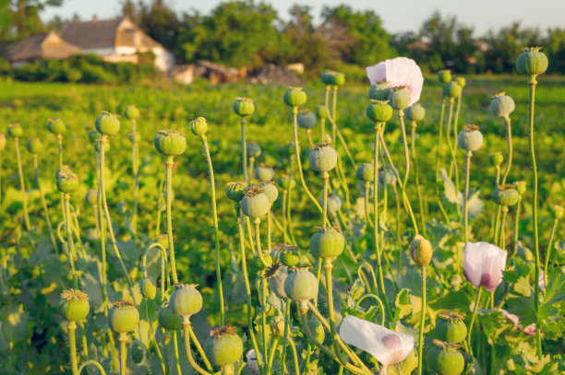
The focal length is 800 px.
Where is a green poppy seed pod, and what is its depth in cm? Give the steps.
Pixel: (301, 286)
Edges: (297, 268), (306, 310)
Apparent size = sqrt((306 - 297)**2 + (310 - 268)**2) = 43 px
Real size ~ 4.0 cm
Depth = focal length * real size / apparent size = 800 * 4.0 / 43 = 74.4 cm
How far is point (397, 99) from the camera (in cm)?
99.5
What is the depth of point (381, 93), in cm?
101.7
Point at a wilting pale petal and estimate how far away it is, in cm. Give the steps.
Pixel: (377, 340)
Edges: (341, 325), (409, 353)
Apparent size = sqrt((409 - 341)**2 + (353 - 325)**2) = 74 px
Real size ~ 7.3 cm
Depth = focal length * real size / apparent size = 800 * 7.3 / 74 = 78.9 cm
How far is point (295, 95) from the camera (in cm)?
107.2
